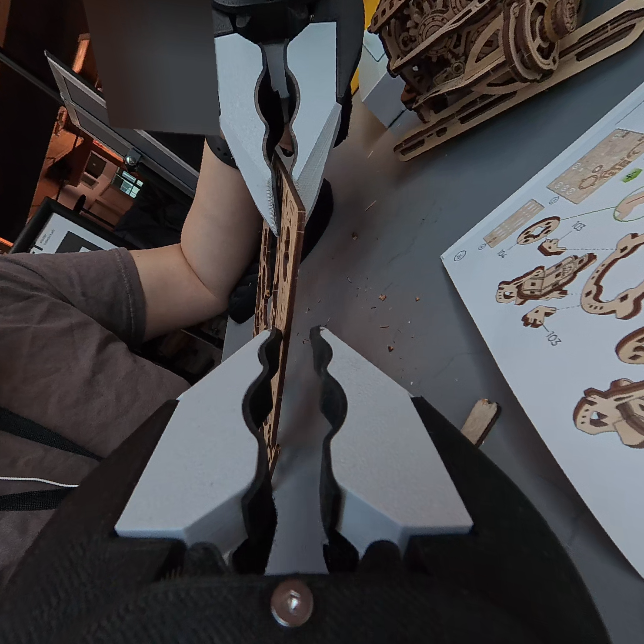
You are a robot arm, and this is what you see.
Operator: How far is the surface at (405,522) from me, looking through this camera?
Robot: 62mm
Operator: How far is the surface at (249,521) from me, looking through this camera?
Robot: 67mm
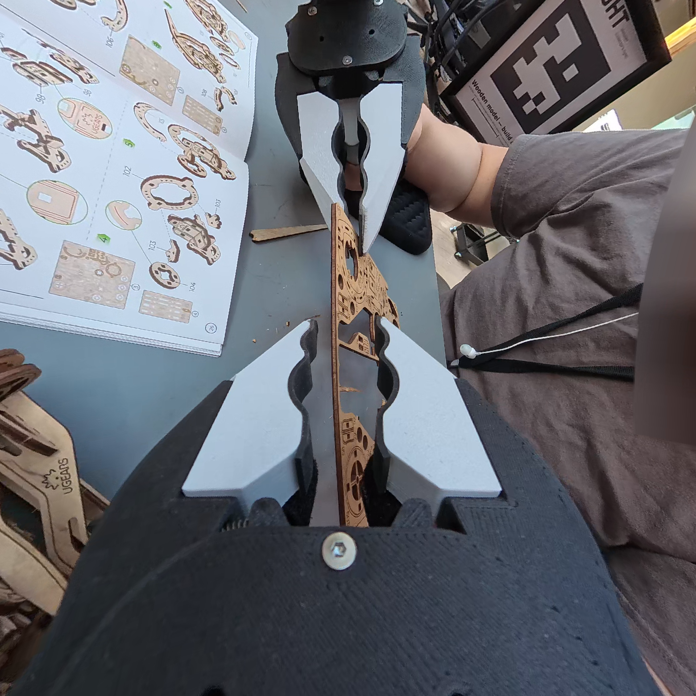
Operator: How far is the surface at (166,688) from me, looking through this camera?
Robot: 37mm
Operator: How far is the surface at (168,318) from me, looking through this camera?
Robot: 162mm
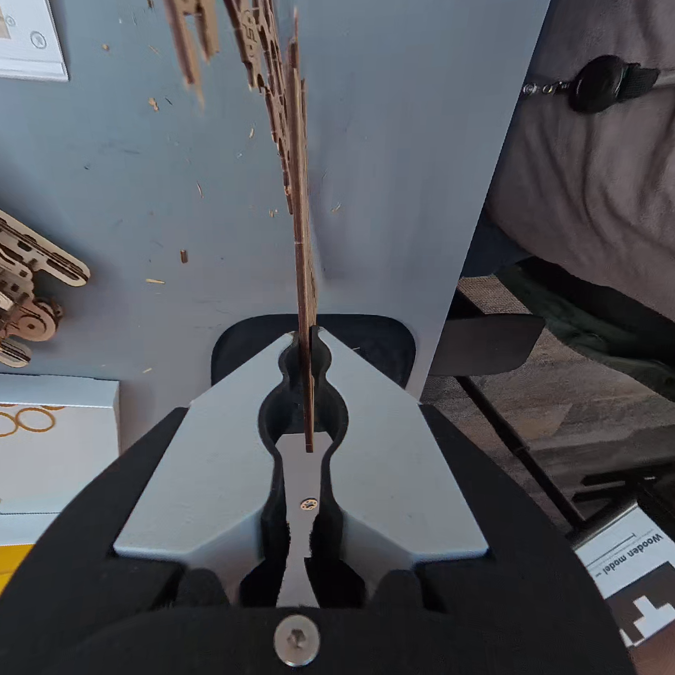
Operator: How far is the surface at (40,115) from me, looking through this camera?
Robot: 211mm
Operator: How far is the surface at (542,140) from me, looking through this camera?
Robot: 341mm
